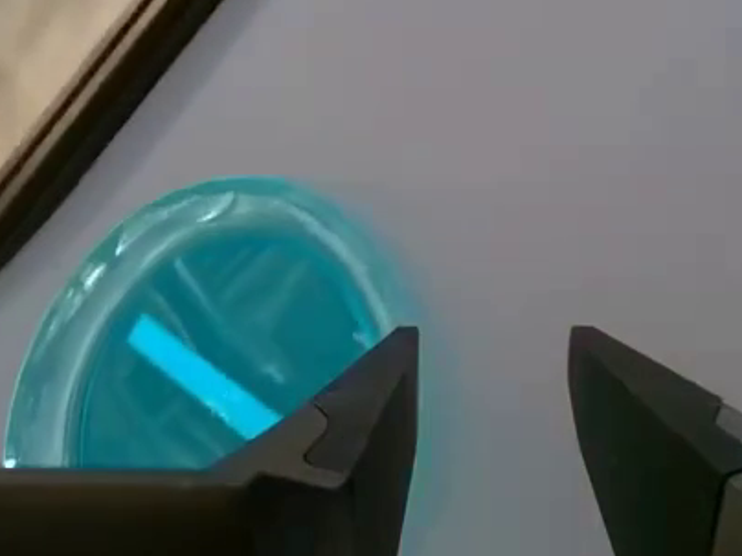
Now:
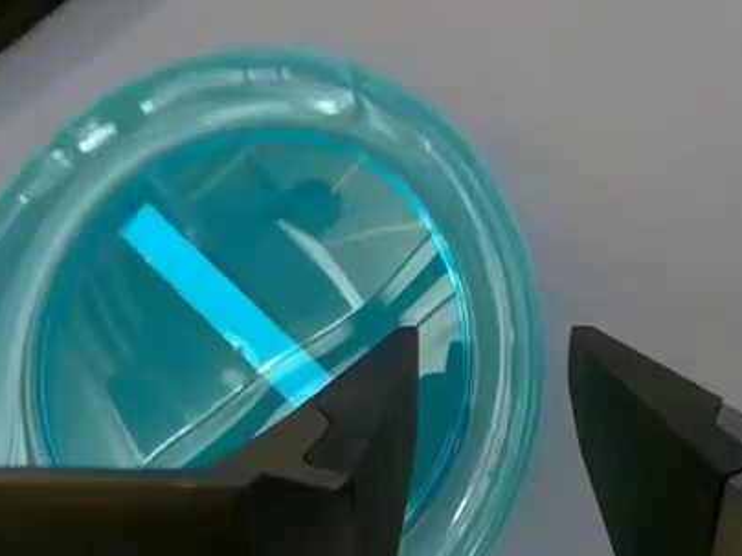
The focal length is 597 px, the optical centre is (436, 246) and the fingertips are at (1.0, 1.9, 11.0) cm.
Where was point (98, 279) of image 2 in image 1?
[115, 384]
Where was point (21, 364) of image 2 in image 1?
[62, 449]
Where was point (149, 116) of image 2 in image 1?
[122, 255]
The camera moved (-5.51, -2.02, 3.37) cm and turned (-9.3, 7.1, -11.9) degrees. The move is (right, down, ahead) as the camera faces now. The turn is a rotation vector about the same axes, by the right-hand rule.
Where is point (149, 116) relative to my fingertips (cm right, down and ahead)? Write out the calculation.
Same point in image 1: (122, 255)
Lens distortion: small
Corrected for the turn = (122, 255) rotated by (9.3, -7.1, 11.9) degrees = (29, 75)
Disparity in x = 29 - 149 = -120 px
Pixels from centre = 29 - 436 = -407 px
Depth = (focal length × move right - pixels from centre × move ahead) / disparity = (597 × (-5.51) - (-407) × 3.37) / (-120) = (-3289.47 - (-1371.59)) / (-120) = -1917.88 / (-120) = 16.0 cm
Right of the camera = (x - centre x) × depth / focal length = (149 - 436) × 16.0 / 597 = -7.7 cm
Down from the camera = (y - centre y) × depth / focal length = (116 - 246) × 16.0 / 597 = -3.5 cm
From the fingertips = (right, down, depth) - fingertips = (-7.7, -3.5, 16.0) - (1.0, 1.9, 11.0) = (-8.7, -5.4, 5.0) cm
Between the fingers? no
